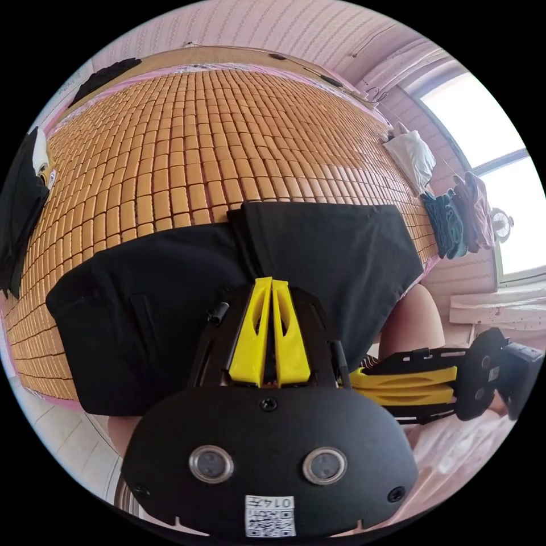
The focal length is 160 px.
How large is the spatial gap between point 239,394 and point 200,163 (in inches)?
10.24

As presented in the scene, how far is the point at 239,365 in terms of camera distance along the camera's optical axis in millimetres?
63

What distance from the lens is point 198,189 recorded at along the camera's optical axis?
6.83 inches

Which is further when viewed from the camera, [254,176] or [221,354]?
[254,176]

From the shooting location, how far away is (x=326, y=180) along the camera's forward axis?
10.01 inches

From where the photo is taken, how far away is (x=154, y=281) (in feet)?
0.449

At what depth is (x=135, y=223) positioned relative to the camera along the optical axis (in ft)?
0.464

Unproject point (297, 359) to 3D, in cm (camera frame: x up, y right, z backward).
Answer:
(-3.7, 1.0, -6.7)

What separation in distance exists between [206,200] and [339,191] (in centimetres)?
23.6

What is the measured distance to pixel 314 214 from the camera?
220mm

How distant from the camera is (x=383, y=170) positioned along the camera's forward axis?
0.356 m

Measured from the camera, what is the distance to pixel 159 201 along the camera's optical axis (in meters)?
0.153

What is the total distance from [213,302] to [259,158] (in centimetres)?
22.5

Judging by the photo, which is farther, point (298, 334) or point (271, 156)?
point (271, 156)

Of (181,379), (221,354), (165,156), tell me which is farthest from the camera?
(165,156)

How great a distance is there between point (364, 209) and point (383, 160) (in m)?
0.354

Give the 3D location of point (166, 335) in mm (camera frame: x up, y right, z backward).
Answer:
(-57, -108, -132)

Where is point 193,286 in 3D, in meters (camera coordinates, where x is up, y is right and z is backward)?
(-0.008, -0.084, -0.152)

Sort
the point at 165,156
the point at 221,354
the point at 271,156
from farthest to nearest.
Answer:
1. the point at 271,156
2. the point at 165,156
3. the point at 221,354

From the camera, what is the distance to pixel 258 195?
0.201 m

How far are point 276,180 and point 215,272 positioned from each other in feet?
0.539

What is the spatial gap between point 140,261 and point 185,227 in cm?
6.2

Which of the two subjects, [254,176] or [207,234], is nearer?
[207,234]
